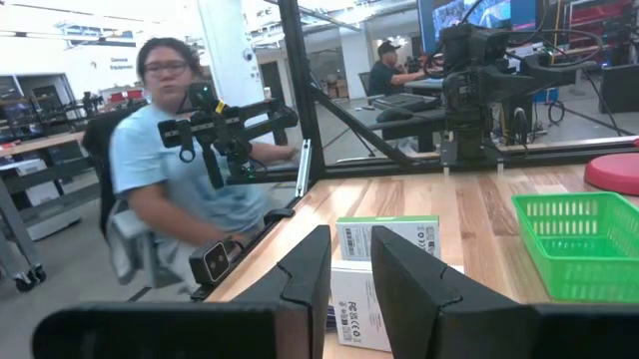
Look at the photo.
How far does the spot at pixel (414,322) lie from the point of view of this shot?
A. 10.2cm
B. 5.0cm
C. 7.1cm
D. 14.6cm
C.

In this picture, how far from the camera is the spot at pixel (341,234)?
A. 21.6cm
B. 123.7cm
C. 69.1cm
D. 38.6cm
D.

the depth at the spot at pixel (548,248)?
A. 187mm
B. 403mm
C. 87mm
B.

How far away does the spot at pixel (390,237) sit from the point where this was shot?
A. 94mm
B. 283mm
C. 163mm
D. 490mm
A.

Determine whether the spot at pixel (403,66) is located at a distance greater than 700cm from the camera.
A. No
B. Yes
A.

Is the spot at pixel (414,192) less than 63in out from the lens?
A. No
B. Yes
B.

